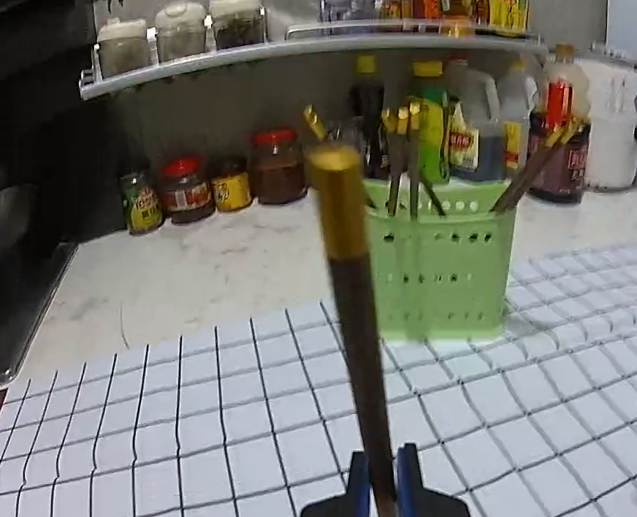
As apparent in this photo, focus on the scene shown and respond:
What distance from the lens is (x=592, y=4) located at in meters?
0.810

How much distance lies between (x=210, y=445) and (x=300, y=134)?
634mm

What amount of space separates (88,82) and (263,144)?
0.323 m

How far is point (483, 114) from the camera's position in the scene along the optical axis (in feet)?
2.604

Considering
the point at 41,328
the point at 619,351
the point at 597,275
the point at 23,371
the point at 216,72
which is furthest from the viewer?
the point at 216,72

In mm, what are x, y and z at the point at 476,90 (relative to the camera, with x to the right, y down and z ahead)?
(284, -333, 783)

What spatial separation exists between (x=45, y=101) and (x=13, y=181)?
16.1cm

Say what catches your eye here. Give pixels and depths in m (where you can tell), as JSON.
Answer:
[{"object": "dark chopstick", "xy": [356, 304]}, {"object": "green perforated holder", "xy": [440, 282], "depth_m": 0.394}]

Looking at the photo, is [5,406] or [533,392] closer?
[533,392]

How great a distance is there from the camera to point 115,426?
35.2 centimetres

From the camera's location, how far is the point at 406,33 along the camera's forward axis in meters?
0.695

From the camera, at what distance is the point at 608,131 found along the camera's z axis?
0.728 m

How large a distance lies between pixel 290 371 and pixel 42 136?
0.665 meters

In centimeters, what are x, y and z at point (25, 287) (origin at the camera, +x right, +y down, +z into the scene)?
(-49.5, 1.9, 64.4)

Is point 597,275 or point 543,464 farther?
point 597,275

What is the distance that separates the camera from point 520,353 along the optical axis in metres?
0.382

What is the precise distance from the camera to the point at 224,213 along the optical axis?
0.814 m

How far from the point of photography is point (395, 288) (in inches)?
15.81
